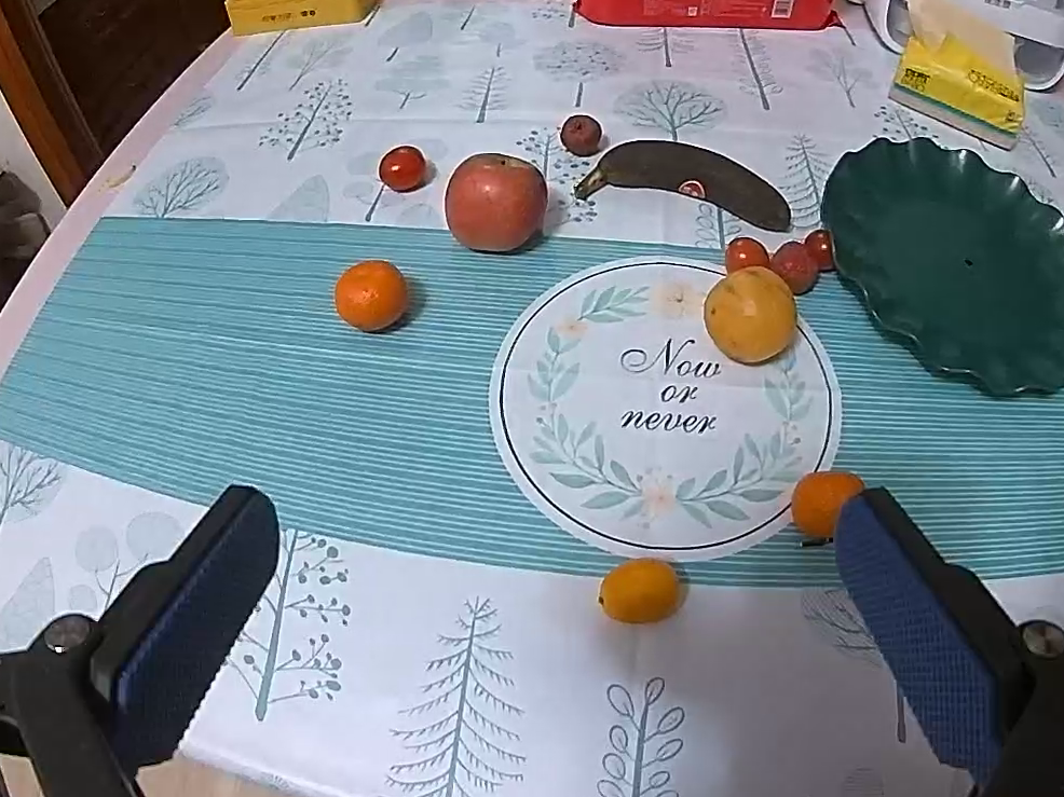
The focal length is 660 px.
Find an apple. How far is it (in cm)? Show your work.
Pixel: (495, 195)
Endpoints: (445, 202), (546, 202)
Apparent span = 546 − 445 = 101 px
True span ≈ 6.5 cm
Distance = focal length × true span / apparent span = 660 × 6.5 / 101 = 42.5 cm
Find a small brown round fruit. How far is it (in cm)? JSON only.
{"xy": [580, 132], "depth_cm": 49.3}
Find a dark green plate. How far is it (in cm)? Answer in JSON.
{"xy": [951, 253], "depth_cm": 42.2}
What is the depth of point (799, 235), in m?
0.448
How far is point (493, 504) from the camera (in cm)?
33.3
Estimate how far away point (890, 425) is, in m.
0.347
